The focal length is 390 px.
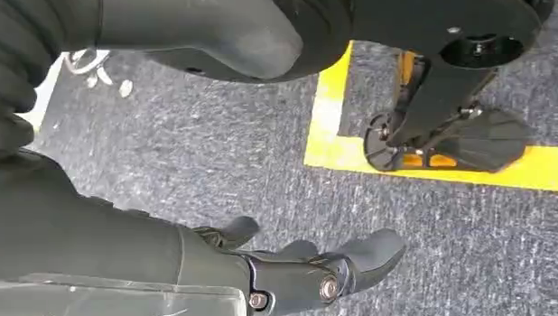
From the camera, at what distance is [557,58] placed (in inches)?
19.36

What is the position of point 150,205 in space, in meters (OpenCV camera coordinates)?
(-0.292, 0.107, 0.912)

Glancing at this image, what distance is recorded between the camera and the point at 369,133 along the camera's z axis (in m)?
0.612

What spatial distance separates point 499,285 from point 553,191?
13.7 cm

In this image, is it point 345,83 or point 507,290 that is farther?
point 345,83

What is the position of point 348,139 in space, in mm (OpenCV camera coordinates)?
(117, -32, 655)

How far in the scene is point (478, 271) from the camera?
50.1cm

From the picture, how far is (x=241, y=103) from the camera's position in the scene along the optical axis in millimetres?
815

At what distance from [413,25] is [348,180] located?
44.9 centimetres

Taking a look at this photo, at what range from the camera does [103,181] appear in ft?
3.404

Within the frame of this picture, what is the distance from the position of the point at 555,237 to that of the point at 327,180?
332 mm

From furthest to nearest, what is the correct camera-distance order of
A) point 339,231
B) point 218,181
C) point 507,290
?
point 218,181 > point 339,231 > point 507,290

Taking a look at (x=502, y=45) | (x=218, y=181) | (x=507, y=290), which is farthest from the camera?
(x=218, y=181)

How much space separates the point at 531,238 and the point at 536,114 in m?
0.163

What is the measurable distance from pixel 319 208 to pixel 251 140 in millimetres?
208

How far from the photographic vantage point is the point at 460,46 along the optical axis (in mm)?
239

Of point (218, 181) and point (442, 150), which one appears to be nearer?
point (442, 150)

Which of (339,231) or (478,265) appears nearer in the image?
(478,265)

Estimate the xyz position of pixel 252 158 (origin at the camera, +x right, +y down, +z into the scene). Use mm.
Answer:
(-51, 0, 768)

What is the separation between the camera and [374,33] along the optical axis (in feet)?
0.714

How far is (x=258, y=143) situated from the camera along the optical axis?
76.5cm

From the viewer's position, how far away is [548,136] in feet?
1.582

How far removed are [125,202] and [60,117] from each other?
471 mm
